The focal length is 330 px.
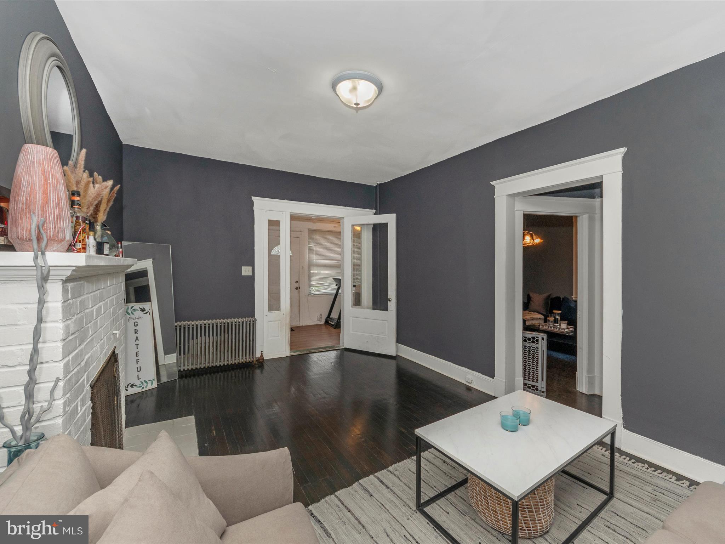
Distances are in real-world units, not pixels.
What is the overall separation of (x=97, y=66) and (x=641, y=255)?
13.3 feet

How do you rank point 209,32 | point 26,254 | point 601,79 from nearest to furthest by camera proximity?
point 26,254 < point 209,32 < point 601,79

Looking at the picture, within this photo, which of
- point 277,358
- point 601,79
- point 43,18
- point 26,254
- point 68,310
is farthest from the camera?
point 277,358

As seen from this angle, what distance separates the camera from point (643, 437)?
244 centimetres

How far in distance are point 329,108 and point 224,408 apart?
289cm

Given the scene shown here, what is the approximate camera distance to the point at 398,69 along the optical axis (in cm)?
230

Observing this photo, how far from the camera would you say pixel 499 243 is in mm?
3523

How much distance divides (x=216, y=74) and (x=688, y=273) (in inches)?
138

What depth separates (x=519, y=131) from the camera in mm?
3303

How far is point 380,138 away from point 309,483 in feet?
10.3

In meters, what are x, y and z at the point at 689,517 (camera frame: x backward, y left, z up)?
(-1.28, -1.25, -0.94)

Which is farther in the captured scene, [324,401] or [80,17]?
[324,401]

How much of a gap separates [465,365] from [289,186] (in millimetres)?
3395

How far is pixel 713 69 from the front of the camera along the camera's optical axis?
6.94 ft

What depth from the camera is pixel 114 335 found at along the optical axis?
2.37 meters

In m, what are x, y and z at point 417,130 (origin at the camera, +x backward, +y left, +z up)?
(-3.32, -0.55, 1.41)

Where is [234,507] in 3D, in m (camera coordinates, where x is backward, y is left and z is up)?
(-1.25, 0.48, -0.88)

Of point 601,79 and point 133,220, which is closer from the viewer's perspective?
point 601,79

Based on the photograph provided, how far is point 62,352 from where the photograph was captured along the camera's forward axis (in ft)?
3.93

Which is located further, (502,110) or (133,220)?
(133,220)

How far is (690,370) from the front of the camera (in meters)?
2.23

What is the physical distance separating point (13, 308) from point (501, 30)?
8.55ft

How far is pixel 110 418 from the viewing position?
2025 mm
